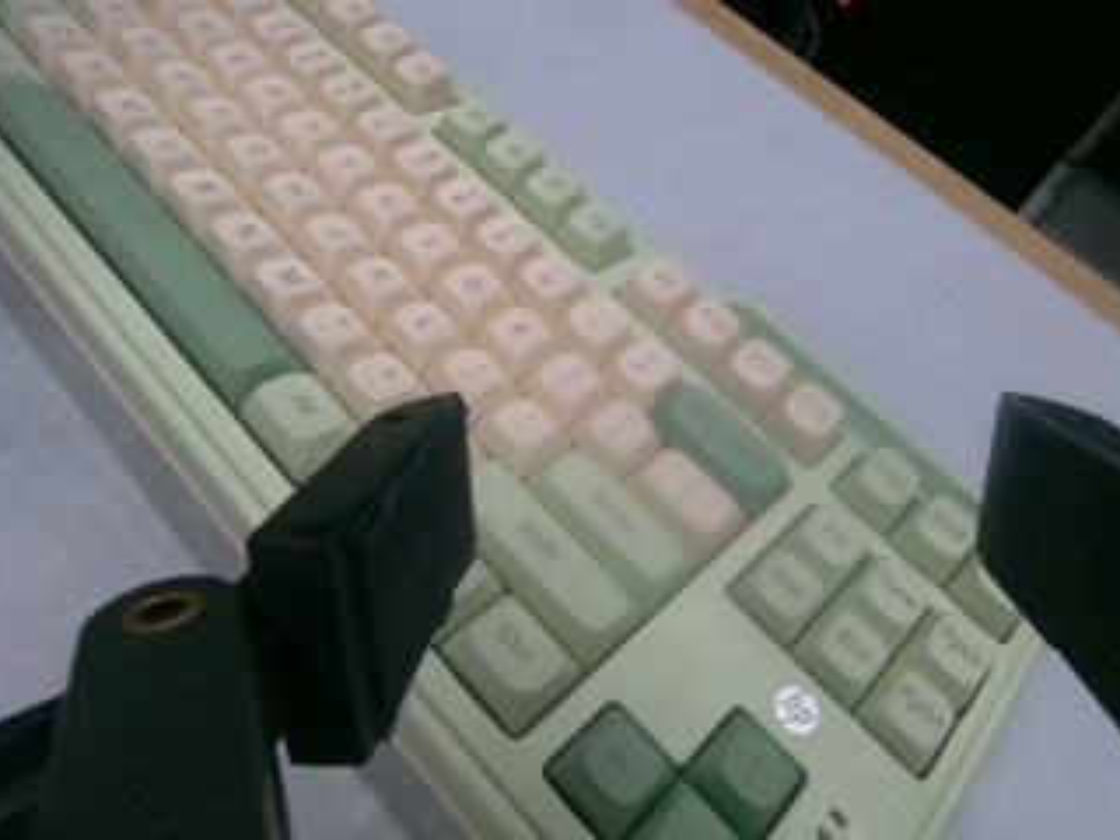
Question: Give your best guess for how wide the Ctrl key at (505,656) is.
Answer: 2.1 centimeters

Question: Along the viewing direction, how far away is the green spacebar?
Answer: 16.9 centimeters

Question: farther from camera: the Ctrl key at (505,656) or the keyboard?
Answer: the keyboard

